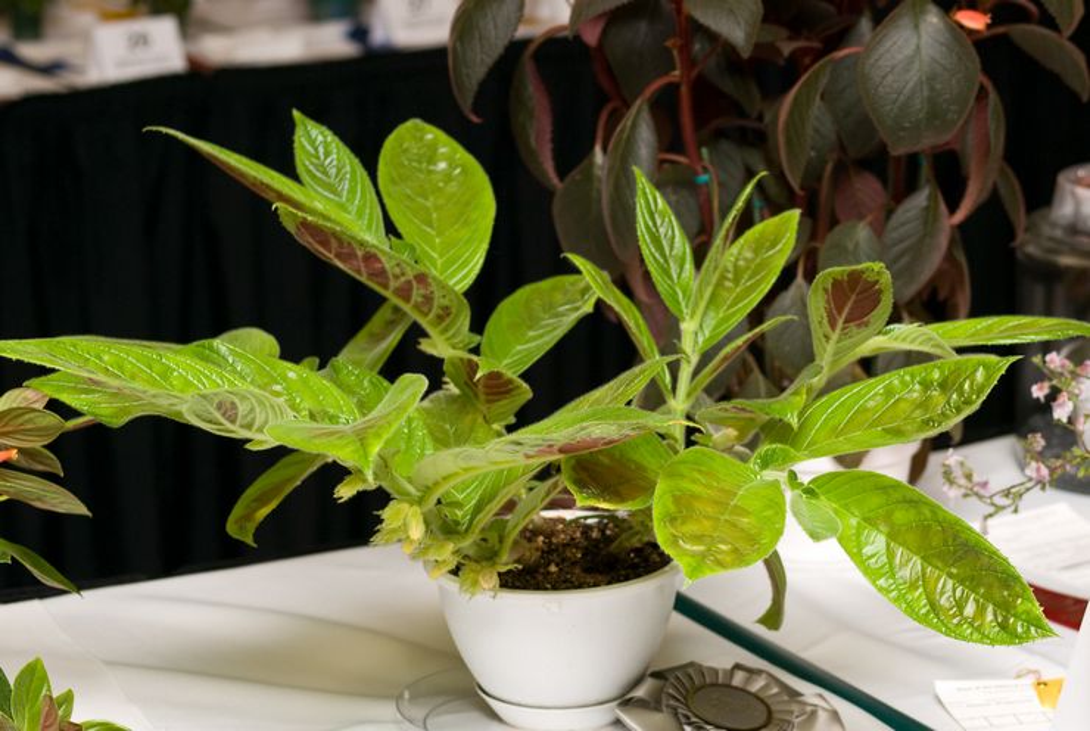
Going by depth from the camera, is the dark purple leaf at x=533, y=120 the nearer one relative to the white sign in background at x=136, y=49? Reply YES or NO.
YES

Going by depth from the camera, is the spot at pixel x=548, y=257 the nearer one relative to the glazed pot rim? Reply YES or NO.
NO

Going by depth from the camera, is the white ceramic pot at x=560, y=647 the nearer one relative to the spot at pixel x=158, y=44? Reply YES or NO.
YES

